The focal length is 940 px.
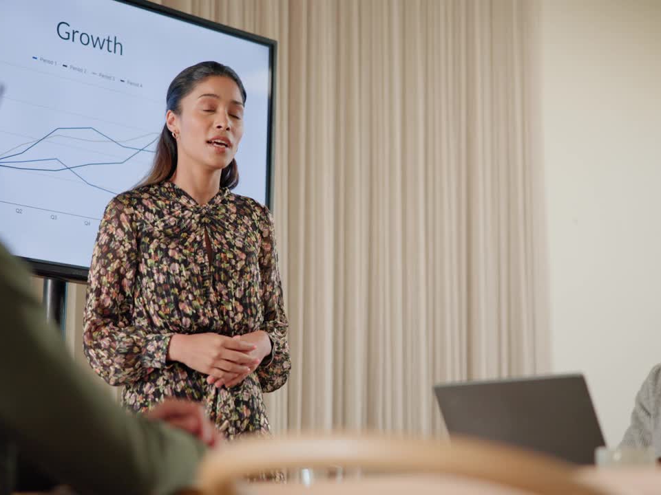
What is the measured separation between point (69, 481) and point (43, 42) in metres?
2.21

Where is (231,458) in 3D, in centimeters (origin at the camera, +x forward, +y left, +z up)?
(55, 6, -12)

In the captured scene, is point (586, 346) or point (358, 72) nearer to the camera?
point (358, 72)

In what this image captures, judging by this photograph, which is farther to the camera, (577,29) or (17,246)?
(577,29)

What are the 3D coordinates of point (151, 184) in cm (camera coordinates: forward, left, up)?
(258, 48, 17)

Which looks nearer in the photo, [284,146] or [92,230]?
[92,230]

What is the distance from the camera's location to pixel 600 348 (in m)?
5.55

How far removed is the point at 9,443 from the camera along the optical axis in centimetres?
88

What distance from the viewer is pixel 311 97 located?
4402 mm

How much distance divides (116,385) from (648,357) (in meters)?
4.29

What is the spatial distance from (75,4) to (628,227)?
3976mm

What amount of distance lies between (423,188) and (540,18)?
4.56 feet

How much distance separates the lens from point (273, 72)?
3325mm

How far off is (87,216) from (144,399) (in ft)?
2.36

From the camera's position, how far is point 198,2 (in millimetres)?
3988

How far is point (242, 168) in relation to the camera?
10.3ft

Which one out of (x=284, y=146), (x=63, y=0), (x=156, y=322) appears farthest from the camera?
(x=284, y=146)

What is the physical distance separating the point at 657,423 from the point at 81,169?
6.06 feet

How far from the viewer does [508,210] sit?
5.12 meters

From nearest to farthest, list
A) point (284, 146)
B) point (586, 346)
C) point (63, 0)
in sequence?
point (63, 0)
point (284, 146)
point (586, 346)

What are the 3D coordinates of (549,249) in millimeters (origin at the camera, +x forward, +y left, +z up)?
(5337, -1249, -10)

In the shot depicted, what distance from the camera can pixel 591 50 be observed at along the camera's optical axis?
569cm

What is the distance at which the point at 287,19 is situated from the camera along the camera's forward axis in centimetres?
435
